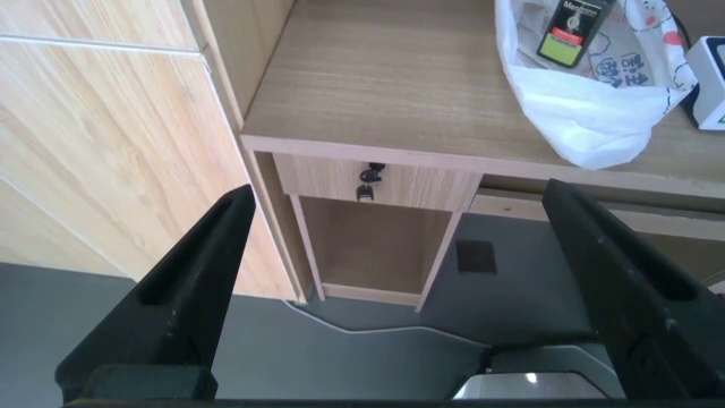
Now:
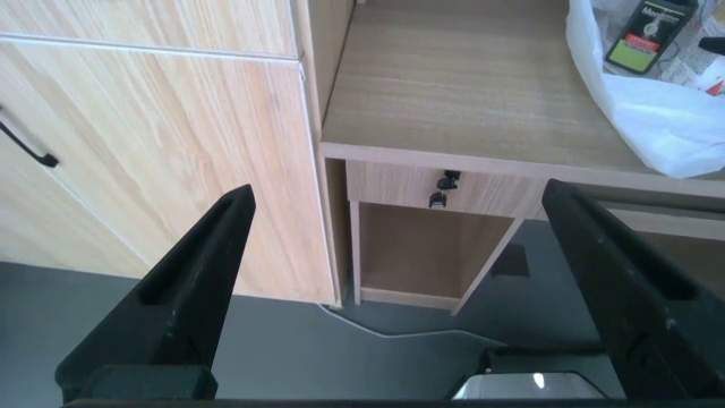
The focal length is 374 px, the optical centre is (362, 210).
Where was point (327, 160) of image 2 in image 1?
[256, 153]
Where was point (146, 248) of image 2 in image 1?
[101, 243]
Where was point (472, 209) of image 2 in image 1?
[406, 202]
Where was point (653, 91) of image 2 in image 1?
[558, 82]
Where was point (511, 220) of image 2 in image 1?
[450, 214]
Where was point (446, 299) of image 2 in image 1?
[410, 295]
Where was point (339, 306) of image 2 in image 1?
[303, 302]
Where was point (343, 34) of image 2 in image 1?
[277, 29]
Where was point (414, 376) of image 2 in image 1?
[375, 372]
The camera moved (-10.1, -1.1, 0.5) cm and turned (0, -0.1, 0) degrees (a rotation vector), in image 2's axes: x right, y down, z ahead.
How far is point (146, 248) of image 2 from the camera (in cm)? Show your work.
Match in image 1: (101, 243)
Lens distortion: small
Without the rotation = (101, 243) rotated by (0, 0.1, 0) degrees = (102, 243)
Disparity in x = 102 - 146 = -44 px
Pixels from centre = 102 - 362 = -260 px
Depth = (focal length * move right - pixels from centre * move ahead) / disparity = (374 * (-10.1) - (-260) * 0.5) / (-44) = (-3777.4 - (-130)) / (-44) = -3647.4 / (-44) = 82.9 cm
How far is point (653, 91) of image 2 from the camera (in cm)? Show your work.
Match in image 1: (558, 82)
Lens distortion: small
Without the rotation = (558, 82) rotated by (0, 0.1, 0) degrees = (559, 82)
Disparity in x = 559 - 653 = -94 px
Pixels from centre = 559 - 362 = 197 px
Depth = (focal length * move right - pixels from centre * move ahead) / disparity = (374 * (-10.1) - 197 * 0.5) / (-94) = (-3777.4 - 98.5) / (-94) = -3875.9 / (-94) = 41.2 cm
